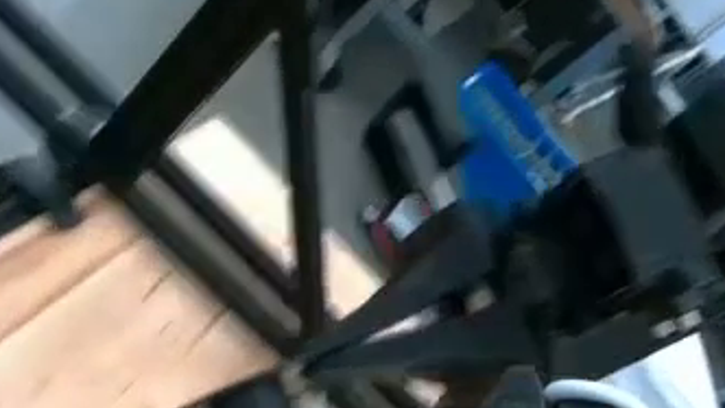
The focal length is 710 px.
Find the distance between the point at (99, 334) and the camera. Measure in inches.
about 20.0 in
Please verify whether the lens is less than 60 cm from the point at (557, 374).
yes
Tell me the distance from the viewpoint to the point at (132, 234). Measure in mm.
about 582 mm
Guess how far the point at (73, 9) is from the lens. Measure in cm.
about 186.1 cm
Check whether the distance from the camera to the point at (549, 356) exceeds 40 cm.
no
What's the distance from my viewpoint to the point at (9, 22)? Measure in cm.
about 61.2 cm
